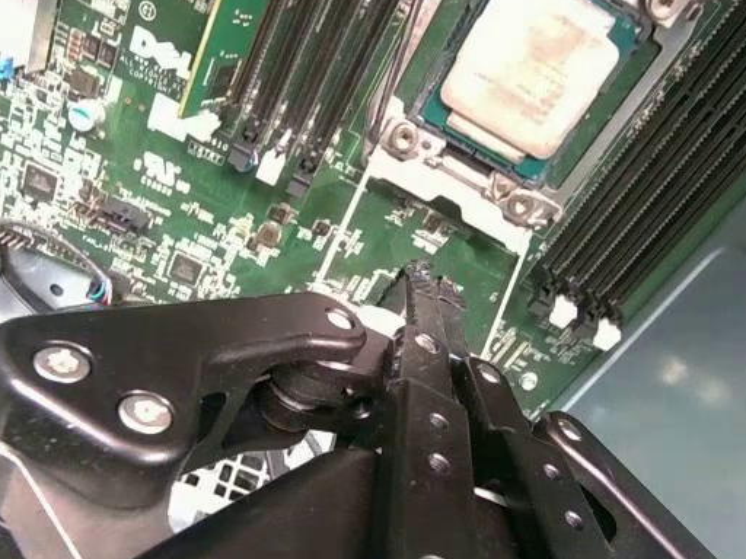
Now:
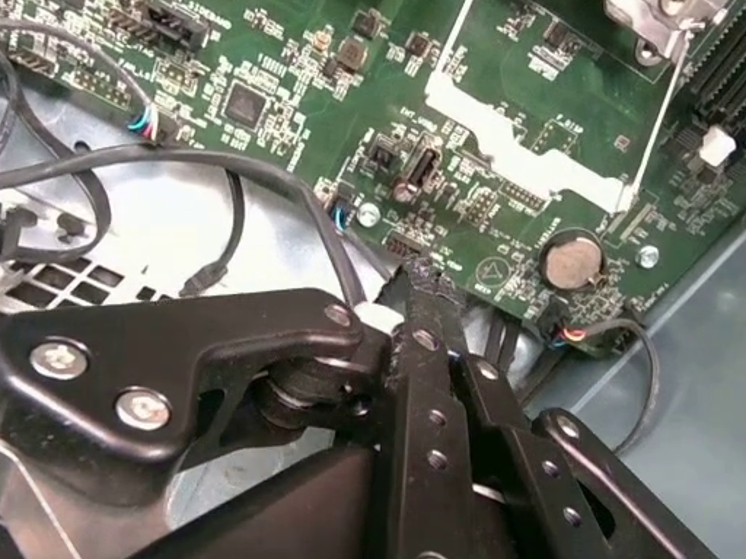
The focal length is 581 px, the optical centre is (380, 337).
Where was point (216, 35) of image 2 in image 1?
[159, 220]
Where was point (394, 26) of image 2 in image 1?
[301, 215]
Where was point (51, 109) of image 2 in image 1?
[30, 260]
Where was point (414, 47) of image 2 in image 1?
[319, 230]
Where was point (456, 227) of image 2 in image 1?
hidden
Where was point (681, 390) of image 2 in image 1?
hidden
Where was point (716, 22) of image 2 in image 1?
[556, 219]
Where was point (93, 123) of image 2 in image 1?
[65, 271]
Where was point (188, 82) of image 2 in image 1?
[139, 252]
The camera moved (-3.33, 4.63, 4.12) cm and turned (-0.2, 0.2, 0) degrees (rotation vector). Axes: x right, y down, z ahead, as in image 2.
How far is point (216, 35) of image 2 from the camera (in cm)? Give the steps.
In image 1: (159, 220)
Lens distortion: small
With the camera's turn undone = (159, 220) rotated by (0.2, -0.2, 0) degrees = (157, 218)
Parallax in y = 218 - 35 = 183 px
Pixels from centre = 218 - 337 = -119 px
Depth = (focal length × move down - pixels from centre × move ahead) / parallax = (581 × 4.63 - (-119) × 4.12) / 183 = (2690.03 - (-490.28)) / 183 = 3180.31 / 183 = 17.4 cm
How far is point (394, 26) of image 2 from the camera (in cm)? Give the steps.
In image 1: (301, 215)
Lens distortion: small
With the camera's turn undone = (301, 215) rotated by (0.2, -0.2, 0) degrees = (299, 213)
Parallax in y = 213 - 26 = 187 px
Pixels from centre = 213 - 337 = -124 px
Depth = (focal length × move down - pixels from centre × move ahead) / parallax = (581 × 4.63 - (-124) × 4.12) / 187 = (2690.03 - (-510.88)) / 187 = 3200.91 / 187 = 17.1 cm
